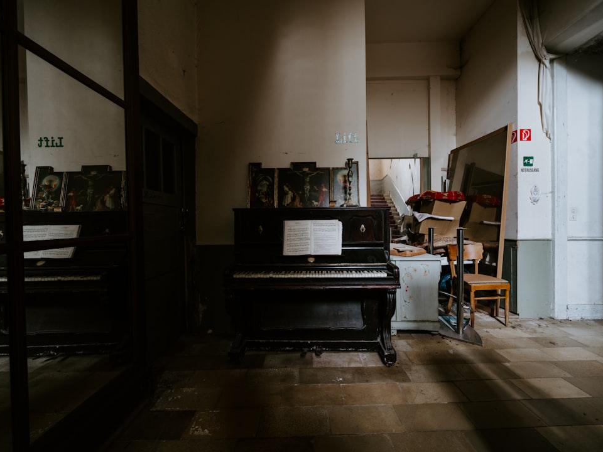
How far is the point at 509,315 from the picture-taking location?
3488 millimetres

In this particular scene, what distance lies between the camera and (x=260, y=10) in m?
3.12

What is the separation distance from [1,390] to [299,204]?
8.41 ft

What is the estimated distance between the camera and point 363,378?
2163mm

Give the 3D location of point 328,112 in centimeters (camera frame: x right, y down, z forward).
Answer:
(33, -137, 307)

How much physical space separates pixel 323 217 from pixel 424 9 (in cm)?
418

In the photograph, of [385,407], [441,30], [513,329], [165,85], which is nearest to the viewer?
[385,407]

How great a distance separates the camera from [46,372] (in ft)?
6.12

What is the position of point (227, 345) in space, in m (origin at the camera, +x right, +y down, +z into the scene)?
(-0.80, 1.30, 2.83)

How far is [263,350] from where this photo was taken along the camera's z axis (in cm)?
268

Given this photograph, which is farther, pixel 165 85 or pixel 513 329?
pixel 513 329

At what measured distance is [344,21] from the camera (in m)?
3.03

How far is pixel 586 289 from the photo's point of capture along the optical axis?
334cm

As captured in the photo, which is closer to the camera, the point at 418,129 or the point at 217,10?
the point at 217,10

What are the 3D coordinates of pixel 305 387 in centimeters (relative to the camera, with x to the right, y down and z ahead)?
(4, 130, 206)

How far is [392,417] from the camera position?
67.7 inches

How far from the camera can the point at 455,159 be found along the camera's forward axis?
4806 mm

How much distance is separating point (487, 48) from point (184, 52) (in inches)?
181

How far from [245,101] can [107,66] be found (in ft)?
4.68

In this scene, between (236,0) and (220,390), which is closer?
(220,390)

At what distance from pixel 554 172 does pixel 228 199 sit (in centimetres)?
437

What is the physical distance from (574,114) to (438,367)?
12.8 ft

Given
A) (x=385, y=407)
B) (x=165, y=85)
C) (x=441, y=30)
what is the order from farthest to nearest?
(x=441, y=30) → (x=165, y=85) → (x=385, y=407)
